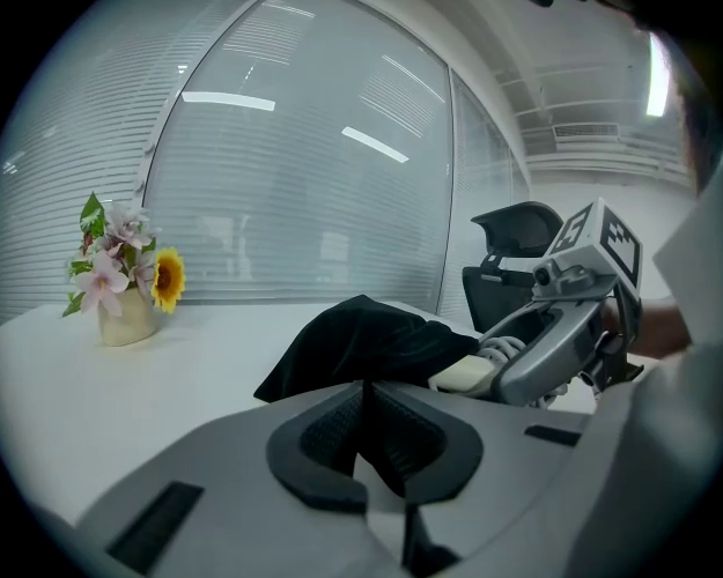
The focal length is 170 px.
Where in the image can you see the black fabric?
(363,339)

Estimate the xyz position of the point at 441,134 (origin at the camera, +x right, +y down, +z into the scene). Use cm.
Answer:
(38.3, -75.3, 63.5)

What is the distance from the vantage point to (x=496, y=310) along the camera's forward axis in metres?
0.521

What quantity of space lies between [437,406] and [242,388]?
0.596 feet

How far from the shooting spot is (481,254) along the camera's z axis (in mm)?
984

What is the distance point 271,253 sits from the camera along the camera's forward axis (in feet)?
1.400

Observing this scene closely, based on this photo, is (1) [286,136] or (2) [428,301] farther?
(2) [428,301]

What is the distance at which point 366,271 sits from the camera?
58.6 centimetres

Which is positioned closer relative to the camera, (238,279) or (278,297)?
(238,279)

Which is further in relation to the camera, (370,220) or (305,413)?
(370,220)

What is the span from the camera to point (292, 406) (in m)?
0.072

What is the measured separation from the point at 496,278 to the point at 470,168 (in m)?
0.793

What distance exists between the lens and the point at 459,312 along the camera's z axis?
0.935 metres

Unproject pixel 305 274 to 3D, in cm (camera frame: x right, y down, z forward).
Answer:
(-15.9, -4.2, 48.7)

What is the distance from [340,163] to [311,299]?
425mm

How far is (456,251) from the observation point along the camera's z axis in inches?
31.59

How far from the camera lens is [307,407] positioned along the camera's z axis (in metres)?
0.071

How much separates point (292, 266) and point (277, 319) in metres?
0.174
